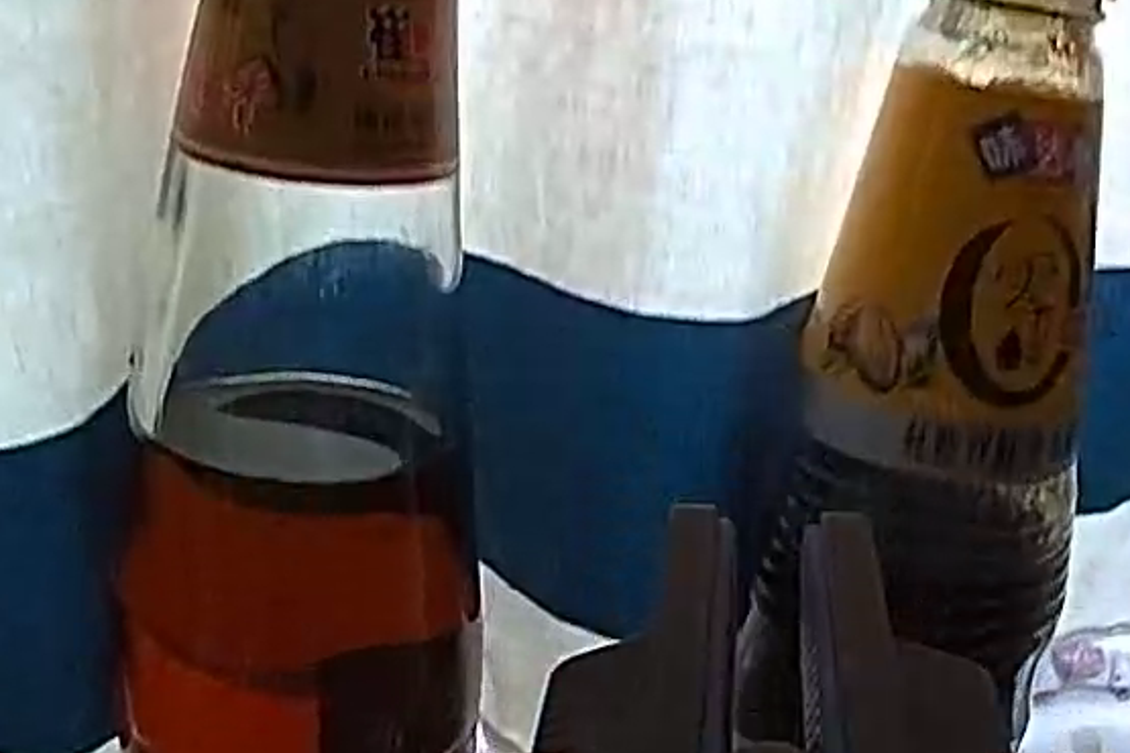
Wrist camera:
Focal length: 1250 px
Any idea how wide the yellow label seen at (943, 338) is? 4.0 cm
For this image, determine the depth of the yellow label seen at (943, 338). 18.8 cm
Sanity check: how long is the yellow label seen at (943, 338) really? 5.9 cm
